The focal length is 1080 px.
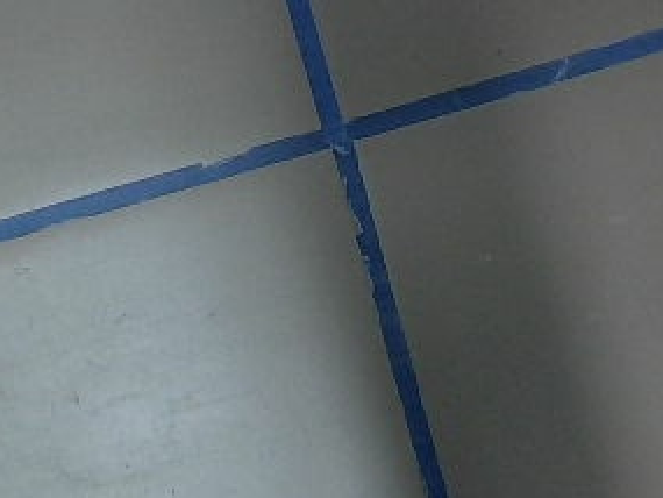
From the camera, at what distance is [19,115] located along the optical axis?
48.0 centimetres

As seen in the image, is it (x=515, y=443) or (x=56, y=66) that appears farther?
(x=515, y=443)

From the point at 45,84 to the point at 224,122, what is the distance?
8.3cm

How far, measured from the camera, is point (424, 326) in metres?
0.510

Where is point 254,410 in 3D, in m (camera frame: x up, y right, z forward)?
(-0.076, -0.036, 0.508)

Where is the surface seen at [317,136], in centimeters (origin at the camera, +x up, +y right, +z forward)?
(5.1, -0.7, 49.3)

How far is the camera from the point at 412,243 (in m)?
0.504

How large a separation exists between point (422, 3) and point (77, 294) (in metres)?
0.205

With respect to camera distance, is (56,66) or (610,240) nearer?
(56,66)

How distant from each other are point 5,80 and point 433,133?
196 mm

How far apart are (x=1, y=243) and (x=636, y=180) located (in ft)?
0.958

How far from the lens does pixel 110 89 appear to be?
0.482 metres

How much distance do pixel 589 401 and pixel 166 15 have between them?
26.5 centimetres

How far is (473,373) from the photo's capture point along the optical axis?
515mm

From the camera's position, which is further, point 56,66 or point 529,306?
point 529,306

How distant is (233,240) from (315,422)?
0.094 meters

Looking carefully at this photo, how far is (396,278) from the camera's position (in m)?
0.505

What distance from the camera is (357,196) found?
0.499m

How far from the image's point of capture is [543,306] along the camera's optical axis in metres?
0.514

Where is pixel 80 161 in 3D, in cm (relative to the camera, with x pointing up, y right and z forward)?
(4.0, -11.5, 48.5)

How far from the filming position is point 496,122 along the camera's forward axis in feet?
1.640
